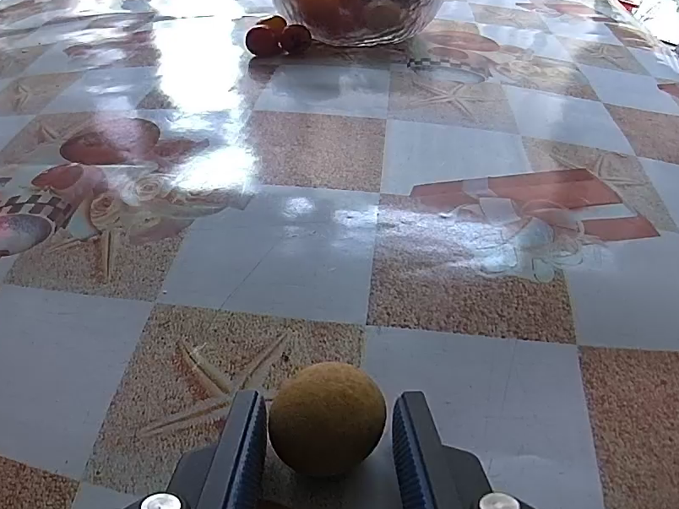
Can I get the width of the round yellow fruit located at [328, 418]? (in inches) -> 1.0 in
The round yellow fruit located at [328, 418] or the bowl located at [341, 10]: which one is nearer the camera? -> The round yellow fruit
